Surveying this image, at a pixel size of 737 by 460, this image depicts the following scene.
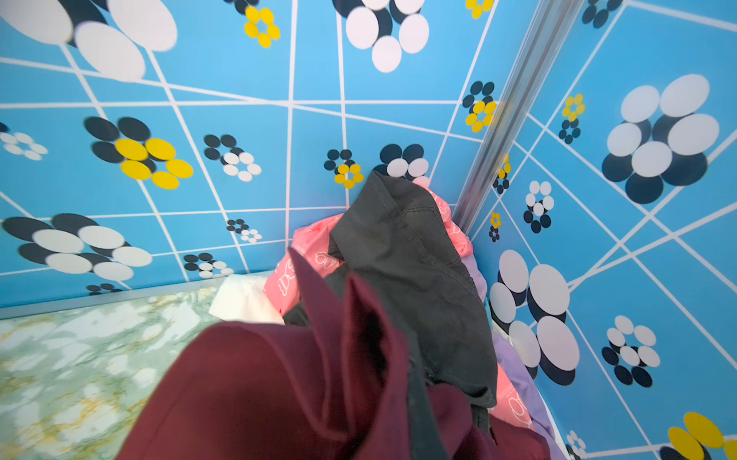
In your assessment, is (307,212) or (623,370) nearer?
(623,370)

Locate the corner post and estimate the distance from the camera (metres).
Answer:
(501, 131), 0.459 metres

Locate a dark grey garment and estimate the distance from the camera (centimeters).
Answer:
[411, 258], 44.9 centimeters

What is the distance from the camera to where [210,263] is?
1.765ft

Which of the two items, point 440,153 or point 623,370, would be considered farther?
point 440,153

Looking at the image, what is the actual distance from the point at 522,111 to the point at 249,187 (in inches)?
18.67

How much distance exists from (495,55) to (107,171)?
22.96 inches

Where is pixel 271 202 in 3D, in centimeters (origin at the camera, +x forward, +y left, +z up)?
(47.7, 20.9, 3.7)

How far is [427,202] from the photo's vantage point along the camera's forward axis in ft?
1.553

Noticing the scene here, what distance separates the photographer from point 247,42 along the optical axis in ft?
1.007

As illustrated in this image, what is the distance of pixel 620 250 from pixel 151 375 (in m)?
0.700

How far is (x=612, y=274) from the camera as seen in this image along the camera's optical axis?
1.029 feet

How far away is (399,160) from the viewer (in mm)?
477

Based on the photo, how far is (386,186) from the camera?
46.8 cm

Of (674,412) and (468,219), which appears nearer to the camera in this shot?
(674,412)

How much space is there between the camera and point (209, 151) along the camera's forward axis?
0.383 m

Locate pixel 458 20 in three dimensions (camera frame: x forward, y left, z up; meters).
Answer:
(0.344, -0.100, 0.254)

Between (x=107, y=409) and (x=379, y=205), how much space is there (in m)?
0.508

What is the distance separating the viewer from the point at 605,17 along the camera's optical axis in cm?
30.3
